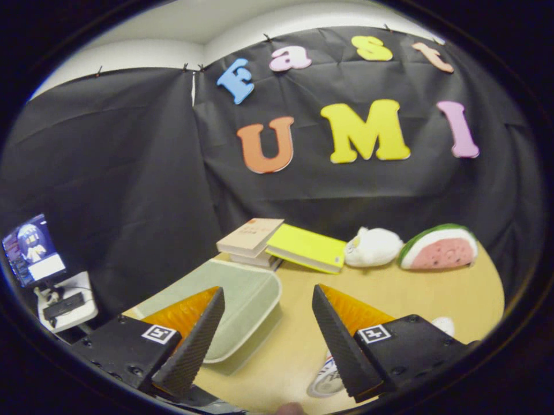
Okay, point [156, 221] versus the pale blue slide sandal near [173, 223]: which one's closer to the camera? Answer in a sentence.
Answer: I can't tell, because I don't see any pale blue slide sandal.
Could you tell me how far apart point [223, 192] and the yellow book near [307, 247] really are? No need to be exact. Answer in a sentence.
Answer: I'd say 72 centimetres.
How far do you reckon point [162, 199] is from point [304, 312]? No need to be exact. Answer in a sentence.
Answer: They're about 91 centimetres apart.
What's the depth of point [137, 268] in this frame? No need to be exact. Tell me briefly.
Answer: Estimated at 73 centimetres.
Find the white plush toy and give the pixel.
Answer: [374, 246]
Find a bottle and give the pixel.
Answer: I don't see a bottle.
